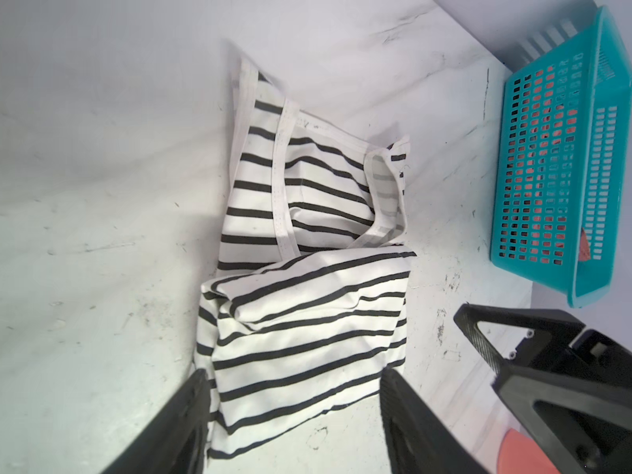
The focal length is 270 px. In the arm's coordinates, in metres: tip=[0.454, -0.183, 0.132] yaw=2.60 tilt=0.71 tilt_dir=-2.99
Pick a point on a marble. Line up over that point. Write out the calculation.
Marble: pixel (80, 101)
Going straight down, the gripper lands at: (233, 321)
Gap right in the picture ≈ -0.070 m
Gap up in the picture ≈ 0.115 m
Picture right, in the arm's axes = (cos(yaw), sin(yaw)) = (cos(2.60), sin(2.60)) = (-0.857, 0.516)
Picture up, in the arm's axes = (-sin(yaw), cos(yaw)) = (-0.516, -0.857)
Move = gap right * picture right + gap up * picture up = -0.070 * (-0.857, 0.516) + 0.115 * (-0.516, -0.857) = (0.001, -0.135) m
Goal = tip + move = (0.454, -0.183) + (0.001, -0.135) = (0.455, -0.318) m
Length of the move = sqrt(0.001^2 + (-0.135)^2) = 0.135 m
Already lined up (within 0.02 m)? 0.135 >= 0.02, so no
